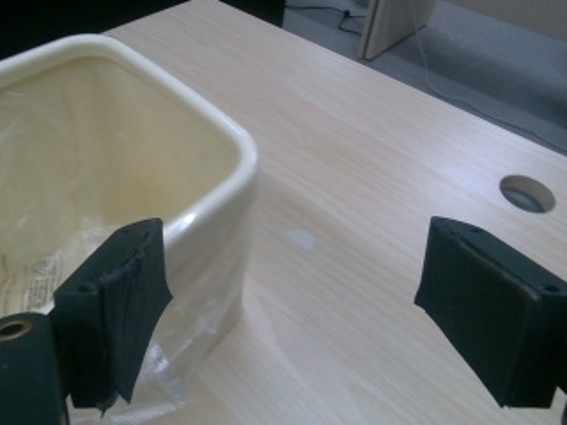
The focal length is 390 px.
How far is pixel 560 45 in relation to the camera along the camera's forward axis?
1.95m

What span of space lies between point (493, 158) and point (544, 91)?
1.62 m

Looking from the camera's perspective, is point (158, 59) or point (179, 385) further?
point (158, 59)

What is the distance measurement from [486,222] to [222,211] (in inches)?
11.23

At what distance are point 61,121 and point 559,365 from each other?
0.869 ft

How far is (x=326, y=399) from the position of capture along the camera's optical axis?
0.25 meters

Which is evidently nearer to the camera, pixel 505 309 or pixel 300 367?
pixel 505 309

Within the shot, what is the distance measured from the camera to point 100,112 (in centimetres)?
24.6

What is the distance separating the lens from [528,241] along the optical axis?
34.3 centimetres

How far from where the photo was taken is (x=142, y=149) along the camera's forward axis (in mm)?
257

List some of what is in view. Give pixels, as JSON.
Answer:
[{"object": "clear plastic bag", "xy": [16, 202]}]

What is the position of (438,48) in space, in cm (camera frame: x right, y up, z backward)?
(72.4, 76.9, -185.1)

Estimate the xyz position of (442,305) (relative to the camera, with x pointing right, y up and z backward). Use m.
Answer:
(0.037, -0.022, -0.093)

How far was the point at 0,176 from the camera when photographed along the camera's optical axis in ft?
0.72

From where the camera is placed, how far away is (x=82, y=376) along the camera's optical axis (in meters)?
0.07

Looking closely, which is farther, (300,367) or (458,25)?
(458,25)

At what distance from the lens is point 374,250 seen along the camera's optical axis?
0.32 meters

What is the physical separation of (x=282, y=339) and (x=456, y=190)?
8.80 inches
